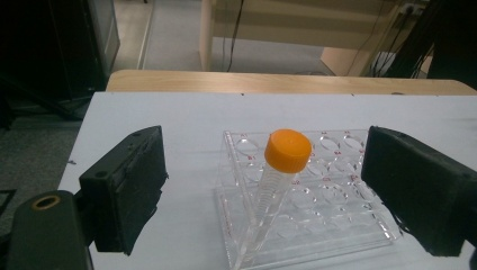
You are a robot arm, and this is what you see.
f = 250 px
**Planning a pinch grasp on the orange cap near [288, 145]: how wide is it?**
About 0.020 metres.

